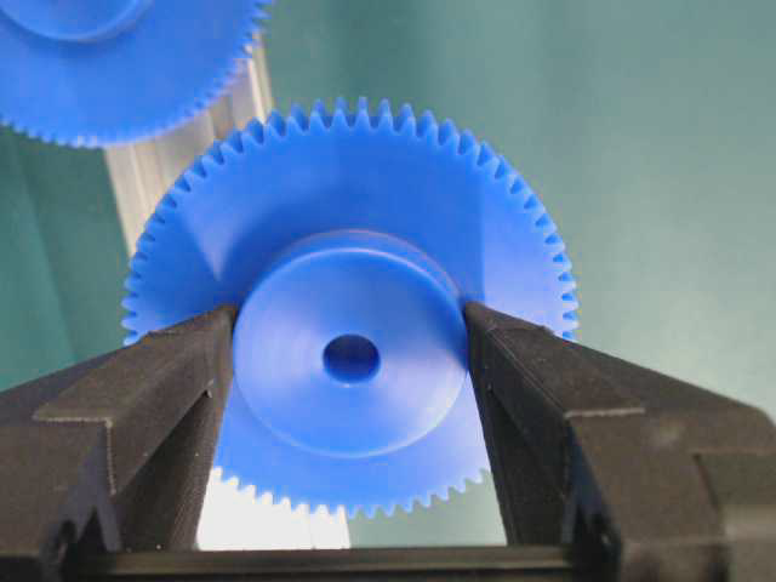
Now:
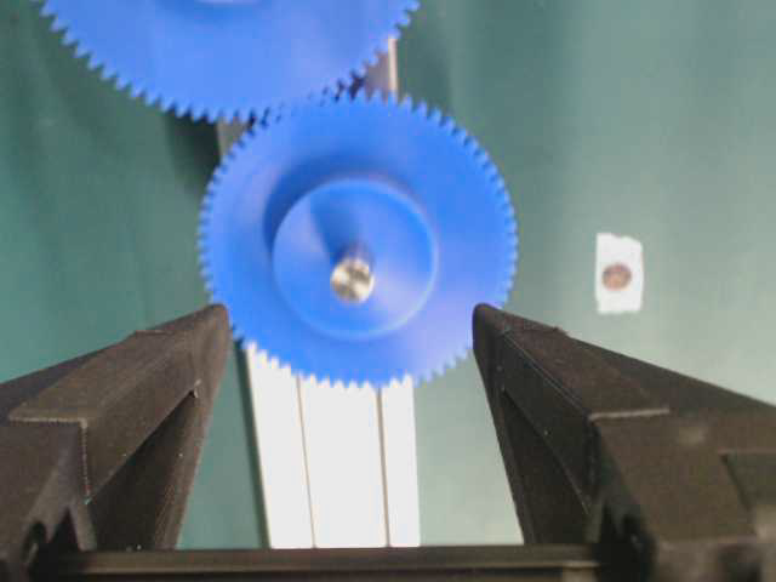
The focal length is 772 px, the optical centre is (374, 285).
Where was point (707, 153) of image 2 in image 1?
[571, 143]
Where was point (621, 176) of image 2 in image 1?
hidden
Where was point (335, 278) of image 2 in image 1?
moved
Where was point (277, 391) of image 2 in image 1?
hidden
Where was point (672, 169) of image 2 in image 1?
[541, 161]
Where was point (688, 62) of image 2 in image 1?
[540, 61]
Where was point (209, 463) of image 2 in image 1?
hidden
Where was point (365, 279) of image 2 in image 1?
moved
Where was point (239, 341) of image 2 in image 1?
hidden
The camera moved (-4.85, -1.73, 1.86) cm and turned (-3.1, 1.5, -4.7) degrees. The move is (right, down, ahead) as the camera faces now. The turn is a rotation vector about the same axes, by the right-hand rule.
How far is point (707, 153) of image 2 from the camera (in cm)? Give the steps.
Same point in image 1: (571, 143)
Lens distortion: small
Without the rotation = (571, 143) rotated by (3.1, -1.5, 4.7) degrees = (564, 116)
Shift in x = 564 - 707 = -143 px
Pixels from centre = 564 - 374 = 190 px
Depth = (focal length * move right - pixels from centre * move ahead) / shift = (772 * (-4.85) - 190 * 1.86) / (-143) = (-3744.2 - 353.4) / (-143) = -4097.6 / (-143) = 28.7 cm
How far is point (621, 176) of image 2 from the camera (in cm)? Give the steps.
Same point in image 1: hidden, so can't triangulate
Depth by eye: about 28.9 cm
